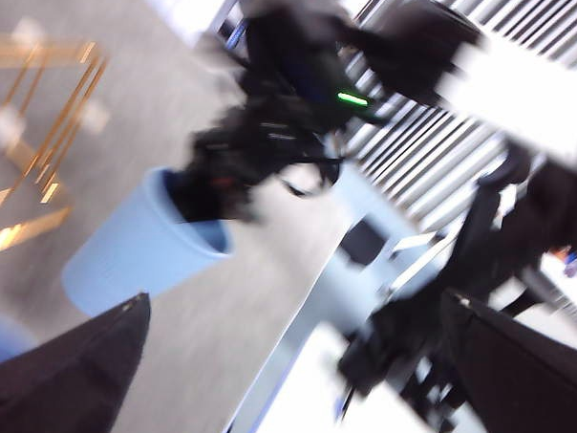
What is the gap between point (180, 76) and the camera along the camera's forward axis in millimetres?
851

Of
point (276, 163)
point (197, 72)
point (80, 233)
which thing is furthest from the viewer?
point (197, 72)

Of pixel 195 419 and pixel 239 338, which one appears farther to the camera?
pixel 239 338

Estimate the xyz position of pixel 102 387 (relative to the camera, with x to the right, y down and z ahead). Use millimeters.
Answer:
(-44, 41, 105)

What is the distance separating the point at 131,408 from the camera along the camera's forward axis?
398 millimetres

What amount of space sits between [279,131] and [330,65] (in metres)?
0.061

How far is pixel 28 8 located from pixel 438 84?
63.9 cm

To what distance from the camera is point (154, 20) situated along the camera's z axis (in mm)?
923

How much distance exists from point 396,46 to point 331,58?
6.0cm

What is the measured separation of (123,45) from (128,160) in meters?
0.298

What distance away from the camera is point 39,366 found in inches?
3.45

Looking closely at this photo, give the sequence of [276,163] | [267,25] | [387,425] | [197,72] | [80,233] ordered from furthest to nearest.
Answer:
[197,72]
[387,425]
[80,233]
[276,163]
[267,25]

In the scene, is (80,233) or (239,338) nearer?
(80,233)

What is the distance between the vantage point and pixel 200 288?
1.773 ft

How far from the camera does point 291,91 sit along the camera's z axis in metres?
0.328

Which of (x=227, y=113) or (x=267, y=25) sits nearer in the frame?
(x=267, y=25)

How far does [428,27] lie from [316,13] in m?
0.084

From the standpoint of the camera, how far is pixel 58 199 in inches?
19.48

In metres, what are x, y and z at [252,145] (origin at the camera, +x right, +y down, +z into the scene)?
(-0.028, -0.056, 0.342)

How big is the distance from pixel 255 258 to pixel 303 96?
1.187 feet

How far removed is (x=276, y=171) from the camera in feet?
1.181

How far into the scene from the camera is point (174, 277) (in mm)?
355

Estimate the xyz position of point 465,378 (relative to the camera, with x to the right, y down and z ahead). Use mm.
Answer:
(48, 44, 117)
